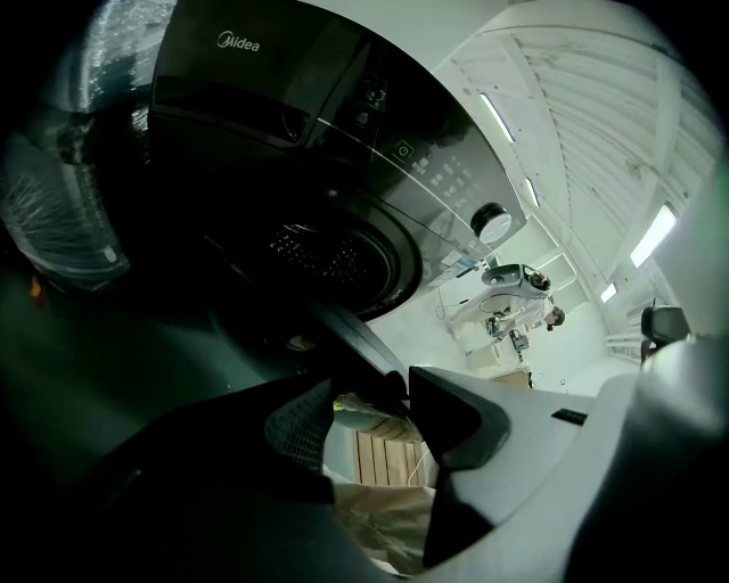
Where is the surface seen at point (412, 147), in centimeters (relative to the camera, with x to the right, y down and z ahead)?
(4.7, -14.3, 14.2)

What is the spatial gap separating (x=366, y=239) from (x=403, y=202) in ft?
0.281

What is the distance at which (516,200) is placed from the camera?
20.5 cm

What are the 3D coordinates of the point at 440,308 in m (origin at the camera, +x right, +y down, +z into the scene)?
(0.967, 0.250, 2.136)

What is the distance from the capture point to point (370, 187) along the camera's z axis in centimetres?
18.0

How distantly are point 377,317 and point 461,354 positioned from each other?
2.062m

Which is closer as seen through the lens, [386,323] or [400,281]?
[400,281]

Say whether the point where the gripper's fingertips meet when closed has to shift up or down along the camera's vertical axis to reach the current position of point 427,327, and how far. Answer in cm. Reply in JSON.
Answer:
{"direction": "down", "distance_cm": 37.3}

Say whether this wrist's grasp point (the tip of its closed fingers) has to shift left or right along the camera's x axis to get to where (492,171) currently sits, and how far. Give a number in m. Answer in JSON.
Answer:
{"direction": "right", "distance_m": 0.153}

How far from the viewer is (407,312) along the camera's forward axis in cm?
172.3

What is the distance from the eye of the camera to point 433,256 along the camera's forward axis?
0.976 feet

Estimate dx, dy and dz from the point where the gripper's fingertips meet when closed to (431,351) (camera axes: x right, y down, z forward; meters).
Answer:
(0.673, 0.602, 1.572)

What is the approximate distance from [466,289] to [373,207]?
120.11 inches

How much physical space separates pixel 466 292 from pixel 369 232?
9.900ft

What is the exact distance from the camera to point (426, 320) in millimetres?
1850

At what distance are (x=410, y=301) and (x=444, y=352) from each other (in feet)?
5.632

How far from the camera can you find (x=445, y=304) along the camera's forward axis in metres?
2.256

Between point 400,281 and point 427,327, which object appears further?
point 427,327

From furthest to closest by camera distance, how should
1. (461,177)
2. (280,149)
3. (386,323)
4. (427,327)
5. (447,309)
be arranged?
1. (447,309)
2. (427,327)
3. (386,323)
4. (461,177)
5. (280,149)

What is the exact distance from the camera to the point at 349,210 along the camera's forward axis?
0.677ft

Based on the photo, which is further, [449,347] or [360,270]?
[449,347]

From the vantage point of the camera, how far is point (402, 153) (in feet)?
0.482

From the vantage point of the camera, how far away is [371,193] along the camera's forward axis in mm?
186

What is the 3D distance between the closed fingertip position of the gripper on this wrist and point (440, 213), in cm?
21.3

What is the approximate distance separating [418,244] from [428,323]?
5.783ft

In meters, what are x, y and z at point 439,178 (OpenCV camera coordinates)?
(0.085, -0.130, 0.172)

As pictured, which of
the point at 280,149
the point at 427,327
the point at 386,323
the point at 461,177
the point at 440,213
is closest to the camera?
the point at 280,149
